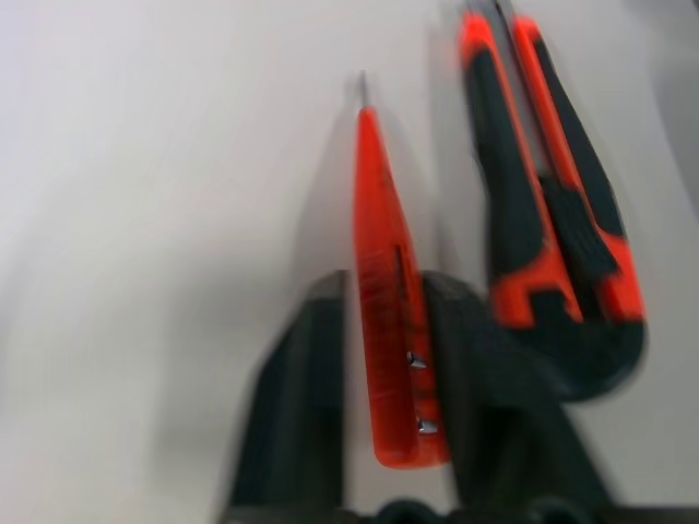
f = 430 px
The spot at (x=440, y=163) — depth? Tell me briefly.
Depth: 5.0 inches.
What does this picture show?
It shows a gripper's dark fingers around a slim, pointed red tool, with a red and black utility knife nearby on a pale surface.
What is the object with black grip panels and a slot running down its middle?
It is a utility knife with a sliding blade.
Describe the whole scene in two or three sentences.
Two dark gripper fingers reach in from the bottom edge, on either side of a slim red tool with a thin metal tip. To the right lies a red and black utility knife. Both are seen against a plain, pale surface.
